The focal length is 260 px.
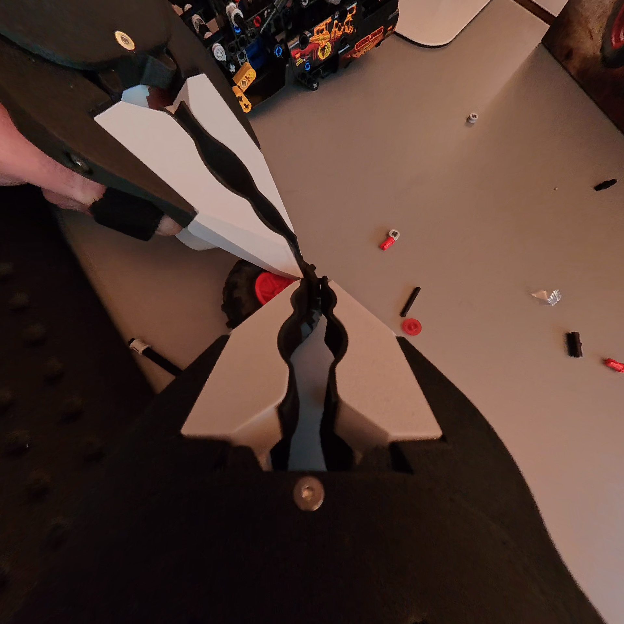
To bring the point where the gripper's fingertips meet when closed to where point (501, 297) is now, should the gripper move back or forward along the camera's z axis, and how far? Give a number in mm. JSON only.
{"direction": "forward", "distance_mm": 26}

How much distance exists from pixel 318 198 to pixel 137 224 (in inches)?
4.82

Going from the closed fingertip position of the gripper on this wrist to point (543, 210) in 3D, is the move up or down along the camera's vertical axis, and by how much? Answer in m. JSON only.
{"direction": "up", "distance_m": 0.064}

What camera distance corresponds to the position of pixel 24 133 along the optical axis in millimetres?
82

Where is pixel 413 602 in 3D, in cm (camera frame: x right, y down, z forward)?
(1.5, 4.2, 3.8)

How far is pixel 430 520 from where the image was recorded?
0.151 ft

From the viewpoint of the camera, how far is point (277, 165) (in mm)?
201

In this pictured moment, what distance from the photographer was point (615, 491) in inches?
5.74

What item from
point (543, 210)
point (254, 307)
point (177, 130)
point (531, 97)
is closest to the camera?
point (177, 130)

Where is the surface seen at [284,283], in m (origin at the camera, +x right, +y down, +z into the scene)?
(-0.016, -0.017, 0.150)

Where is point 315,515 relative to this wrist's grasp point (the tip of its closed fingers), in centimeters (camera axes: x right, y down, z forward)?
(0.0, 5.1, -10.6)

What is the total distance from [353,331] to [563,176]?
254 mm

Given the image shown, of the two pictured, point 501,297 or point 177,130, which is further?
point 501,297

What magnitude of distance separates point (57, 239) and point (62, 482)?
0.455ft

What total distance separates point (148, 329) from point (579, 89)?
1.405ft

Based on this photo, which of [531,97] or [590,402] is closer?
[590,402]

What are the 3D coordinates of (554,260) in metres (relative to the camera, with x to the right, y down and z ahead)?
(0.176, -0.037, 0.190)

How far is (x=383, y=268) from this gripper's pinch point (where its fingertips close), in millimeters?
58

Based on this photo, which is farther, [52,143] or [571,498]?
[571,498]

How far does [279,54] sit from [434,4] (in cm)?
21.9

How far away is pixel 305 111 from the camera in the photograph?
220mm

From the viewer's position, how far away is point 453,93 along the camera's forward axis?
23.8cm

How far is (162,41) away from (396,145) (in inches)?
6.75

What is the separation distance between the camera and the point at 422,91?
0.236m

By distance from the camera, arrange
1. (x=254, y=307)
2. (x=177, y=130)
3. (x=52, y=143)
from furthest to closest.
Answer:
1. (x=254, y=307)
2. (x=177, y=130)
3. (x=52, y=143)

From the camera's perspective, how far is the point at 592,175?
0.218 meters

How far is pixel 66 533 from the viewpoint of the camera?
10.9 cm
